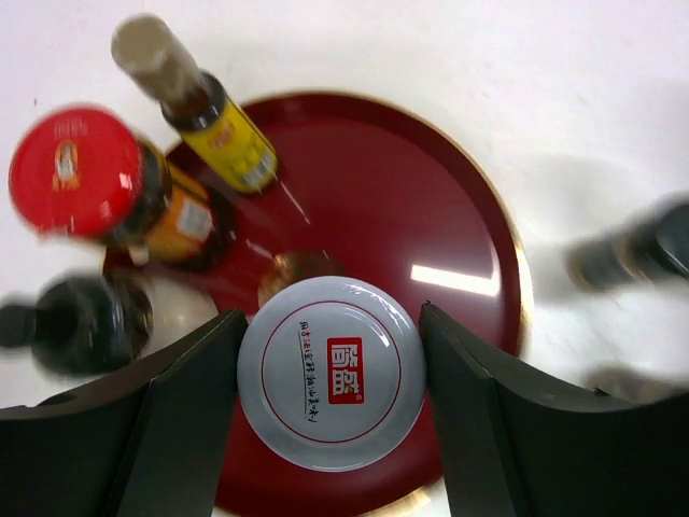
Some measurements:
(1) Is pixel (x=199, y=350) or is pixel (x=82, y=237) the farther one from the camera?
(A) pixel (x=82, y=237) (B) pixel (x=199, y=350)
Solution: A
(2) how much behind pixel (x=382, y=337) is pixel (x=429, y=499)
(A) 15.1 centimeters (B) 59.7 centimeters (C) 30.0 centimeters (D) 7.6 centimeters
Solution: A
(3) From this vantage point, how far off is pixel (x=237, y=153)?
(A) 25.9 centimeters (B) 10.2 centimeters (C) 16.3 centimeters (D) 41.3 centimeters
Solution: A
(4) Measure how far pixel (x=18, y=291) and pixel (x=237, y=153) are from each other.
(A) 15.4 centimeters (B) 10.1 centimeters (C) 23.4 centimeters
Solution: C
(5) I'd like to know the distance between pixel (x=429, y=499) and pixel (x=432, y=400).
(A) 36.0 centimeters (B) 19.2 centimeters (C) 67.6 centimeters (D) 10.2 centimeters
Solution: B
